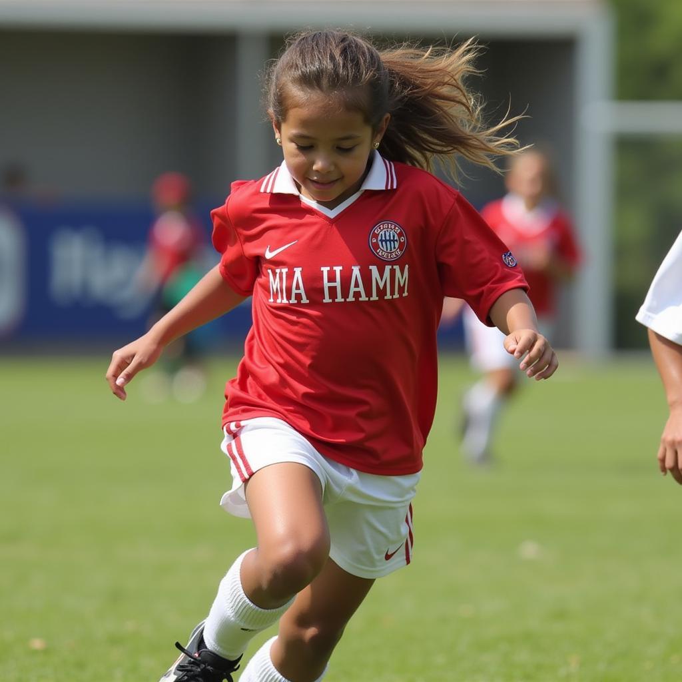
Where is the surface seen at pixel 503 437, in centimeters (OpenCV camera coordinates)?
(142, 85, 2536)

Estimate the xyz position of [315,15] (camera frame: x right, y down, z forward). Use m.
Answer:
(-0.42, -5.30, 47.16)

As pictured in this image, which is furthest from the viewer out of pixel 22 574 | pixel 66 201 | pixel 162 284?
pixel 66 201

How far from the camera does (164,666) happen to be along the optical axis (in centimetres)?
1037

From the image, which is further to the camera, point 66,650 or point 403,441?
point 66,650

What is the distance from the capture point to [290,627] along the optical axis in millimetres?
8281

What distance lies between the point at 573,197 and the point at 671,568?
35.3 meters

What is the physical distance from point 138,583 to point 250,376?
5017 millimetres

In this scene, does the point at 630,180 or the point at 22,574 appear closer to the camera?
the point at 22,574

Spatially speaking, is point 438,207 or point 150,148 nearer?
point 438,207

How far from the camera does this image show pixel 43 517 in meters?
16.8

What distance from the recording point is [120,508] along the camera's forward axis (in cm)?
1750

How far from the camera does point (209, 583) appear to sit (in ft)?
43.9

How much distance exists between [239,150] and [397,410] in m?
44.9

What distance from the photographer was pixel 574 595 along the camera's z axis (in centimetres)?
1299

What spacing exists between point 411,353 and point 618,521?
28.2 feet

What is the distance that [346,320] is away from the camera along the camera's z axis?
8.22 metres

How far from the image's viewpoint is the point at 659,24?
78.6 meters

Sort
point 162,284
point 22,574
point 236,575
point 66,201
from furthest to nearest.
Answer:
point 66,201 → point 162,284 → point 22,574 → point 236,575

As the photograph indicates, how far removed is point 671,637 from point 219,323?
1271 inches

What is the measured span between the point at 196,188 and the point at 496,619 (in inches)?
1832

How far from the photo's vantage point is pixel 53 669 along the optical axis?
33.4 feet

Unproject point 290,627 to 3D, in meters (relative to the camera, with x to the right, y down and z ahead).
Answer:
(-0.14, 0.82, 8.28)
